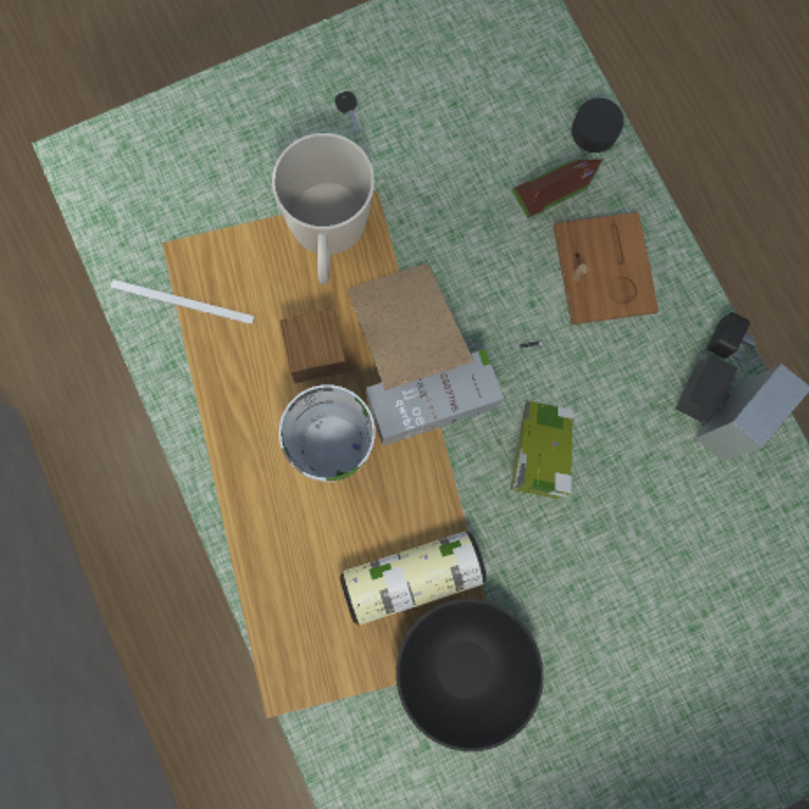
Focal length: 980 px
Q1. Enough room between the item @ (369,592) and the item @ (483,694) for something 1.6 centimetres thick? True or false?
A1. False.

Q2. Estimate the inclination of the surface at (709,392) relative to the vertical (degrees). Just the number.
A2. 90

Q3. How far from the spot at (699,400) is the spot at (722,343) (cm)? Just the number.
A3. 6.9

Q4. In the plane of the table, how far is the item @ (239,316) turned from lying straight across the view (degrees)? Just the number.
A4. 15

